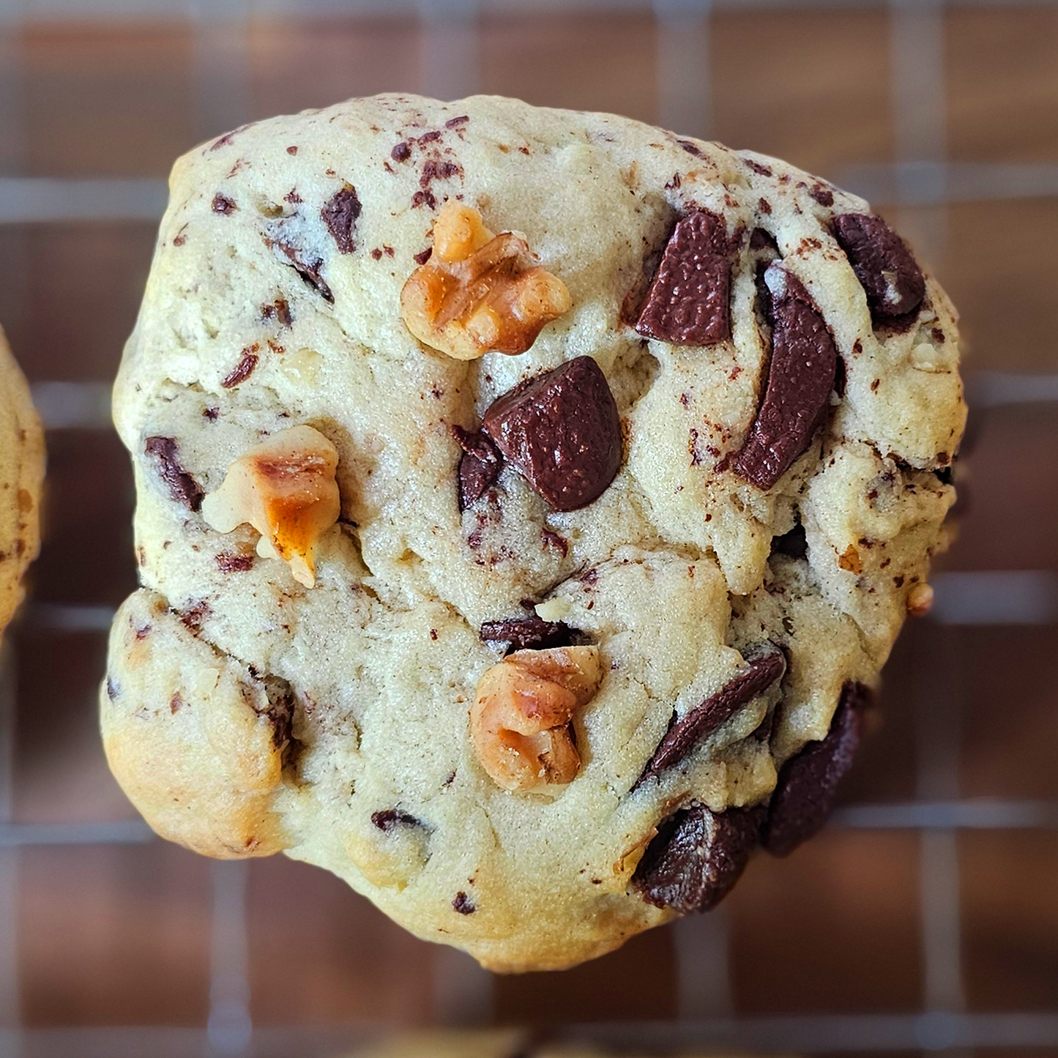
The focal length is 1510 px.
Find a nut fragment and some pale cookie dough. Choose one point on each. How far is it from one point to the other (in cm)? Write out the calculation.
Nut fragment: at (478, 290), depth ~ 12.7 cm
Pale cookie dough: at (515, 508), depth ~ 13.2 cm
Difference in the image plane ~ 1.9 cm
Depth difference = 13.2 - 12.7 = 0.5 cm
Distance = sqrt(difference in the image plane**2 + depth difference**2) = sqrt(1.9**2 + 0.5**2) = 2.0 cm
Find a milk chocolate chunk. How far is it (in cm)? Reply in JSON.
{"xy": [789, 382], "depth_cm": 13.1}
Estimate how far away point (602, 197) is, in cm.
13.3
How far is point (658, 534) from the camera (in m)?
0.135
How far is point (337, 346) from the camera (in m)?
0.133
